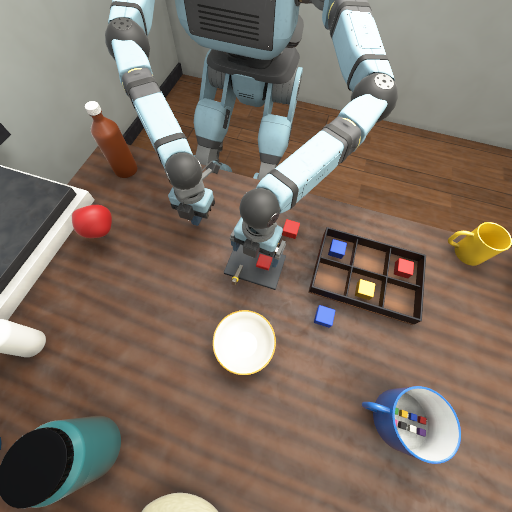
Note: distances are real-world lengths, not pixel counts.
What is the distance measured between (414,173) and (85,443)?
7.840ft

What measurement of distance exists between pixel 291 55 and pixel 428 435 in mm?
1331

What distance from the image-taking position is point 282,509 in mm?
532

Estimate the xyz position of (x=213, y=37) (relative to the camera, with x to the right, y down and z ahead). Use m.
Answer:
(-0.140, -0.718, 0.939)

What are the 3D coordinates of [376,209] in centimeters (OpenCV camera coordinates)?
(83.1, -32.1, 196.9)

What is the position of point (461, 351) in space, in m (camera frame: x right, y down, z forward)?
(0.479, 0.223, 0.666)

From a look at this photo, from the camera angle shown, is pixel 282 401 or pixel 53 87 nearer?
pixel 282 401

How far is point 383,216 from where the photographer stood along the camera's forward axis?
2.723ft

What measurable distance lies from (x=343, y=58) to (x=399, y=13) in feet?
5.28

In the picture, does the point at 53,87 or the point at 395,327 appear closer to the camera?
the point at 395,327

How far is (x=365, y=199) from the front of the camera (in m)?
2.01

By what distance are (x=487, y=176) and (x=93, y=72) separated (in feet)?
9.07

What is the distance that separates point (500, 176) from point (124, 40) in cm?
258.0

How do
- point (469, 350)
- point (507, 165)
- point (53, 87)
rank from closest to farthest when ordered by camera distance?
point (469, 350), point (53, 87), point (507, 165)

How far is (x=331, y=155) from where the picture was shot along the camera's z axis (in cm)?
55.9

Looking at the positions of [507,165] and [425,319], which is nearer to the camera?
[425,319]

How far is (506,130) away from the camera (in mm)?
2143

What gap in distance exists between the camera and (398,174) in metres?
2.11

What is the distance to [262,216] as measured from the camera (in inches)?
20.15

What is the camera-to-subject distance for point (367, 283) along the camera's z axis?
2.296 ft

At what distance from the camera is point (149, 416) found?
59.4 centimetres

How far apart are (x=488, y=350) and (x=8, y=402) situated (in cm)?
106.9

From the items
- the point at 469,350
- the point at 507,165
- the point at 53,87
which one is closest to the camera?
the point at 469,350
